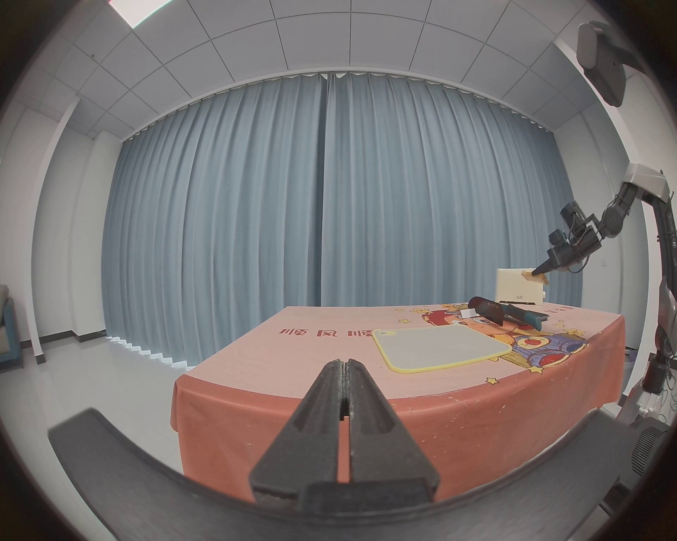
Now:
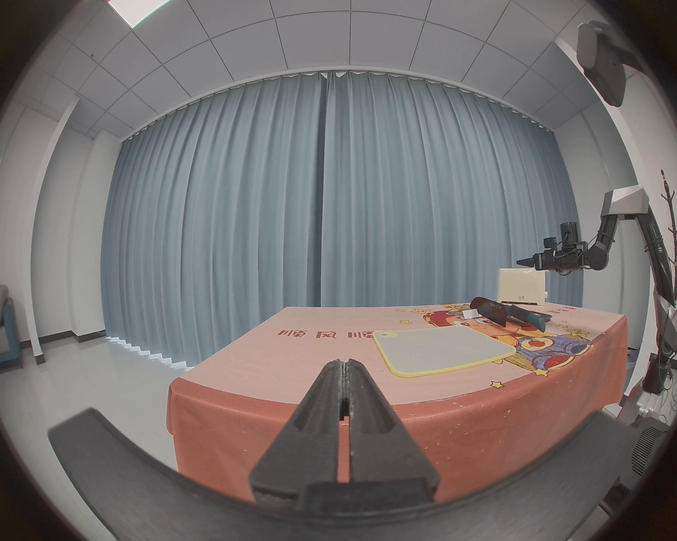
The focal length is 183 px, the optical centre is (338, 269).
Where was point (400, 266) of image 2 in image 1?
[400, 266]
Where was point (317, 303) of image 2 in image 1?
[318, 303]
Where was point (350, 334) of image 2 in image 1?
[350, 332]
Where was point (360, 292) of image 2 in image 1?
[360, 292]
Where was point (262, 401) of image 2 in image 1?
[266, 396]
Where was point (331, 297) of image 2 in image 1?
[332, 296]
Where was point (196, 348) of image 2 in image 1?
[197, 348]
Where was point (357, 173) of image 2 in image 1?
[357, 174]
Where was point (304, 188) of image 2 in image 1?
[304, 189]
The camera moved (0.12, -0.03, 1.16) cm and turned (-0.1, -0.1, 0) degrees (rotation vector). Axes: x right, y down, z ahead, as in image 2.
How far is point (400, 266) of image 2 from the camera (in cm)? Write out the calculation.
Same point in image 1: (400, 266)
Lens distortion: small
Corrected for the turn = (400, 266) rotated by (0.1, 0.1, 0) degrees = (400, 266)
Shift in x = 400 - 400 = 0 px, too small to triangulate
Depth by eye ≈ 122.4 cm
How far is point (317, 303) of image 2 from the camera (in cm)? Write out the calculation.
Same point in image 1: (318, 303)
Lens distortion: small
Corrected for the turn = (318, 303) rotated by (0.1, 0.1, 0) degrees = (318, 303)
Shift in x = 318 - 317 = 1 px, too small to triangulate
Depth by eye ≈ 125.5 cm
